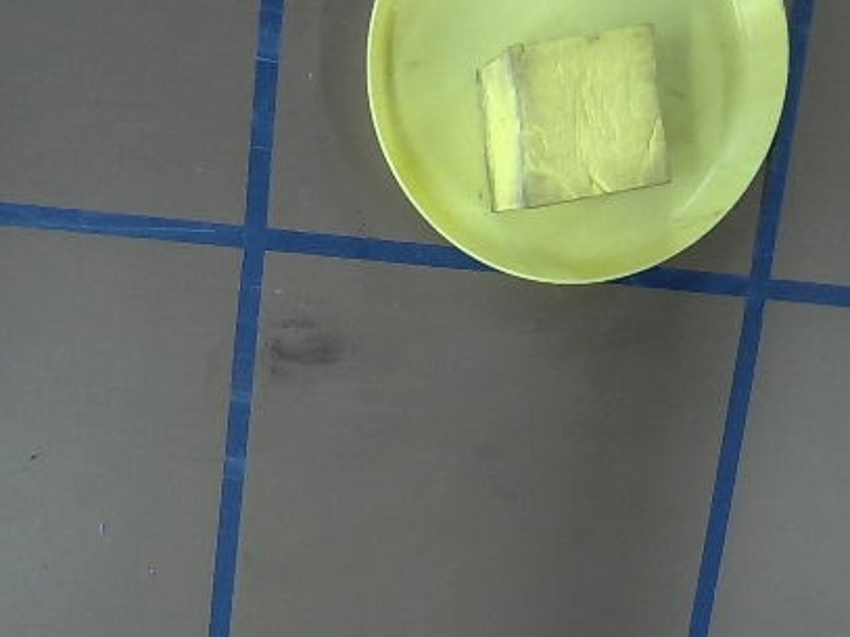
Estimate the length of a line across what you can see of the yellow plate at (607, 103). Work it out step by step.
True size: about 18.0 cm
Edges: (370, 103), (782, 103)
Size in the image = 782 - 370 = 412 px
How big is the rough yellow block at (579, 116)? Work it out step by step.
True size: about 7.1 cm
Edges: (485, 132), (658, 103)
Size in the image = sqrt((658 - 485)^2 + (132 - 103)^2) = 175 px
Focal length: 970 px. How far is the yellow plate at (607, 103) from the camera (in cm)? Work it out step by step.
Distance = focal length * true size / size in the image = 970 * 18.0 / 412 = 42.4 cm
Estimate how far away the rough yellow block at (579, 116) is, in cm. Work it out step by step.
Distance = focal length * true size / size in the image = 970 * 7.1 / 175 = 39.4 cm
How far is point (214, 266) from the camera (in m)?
0.434
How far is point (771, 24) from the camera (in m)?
0.417
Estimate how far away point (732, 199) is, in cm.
42.6
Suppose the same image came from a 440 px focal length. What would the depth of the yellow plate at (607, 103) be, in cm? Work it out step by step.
Distance = focal length * true size / size in the image = 440 * 18.0 / 412 = 19.2 cm
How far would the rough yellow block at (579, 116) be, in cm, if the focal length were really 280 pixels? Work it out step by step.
Distance = focal length * true size / size in the image = 280 * 7.1 / 175 = 11.4 cm
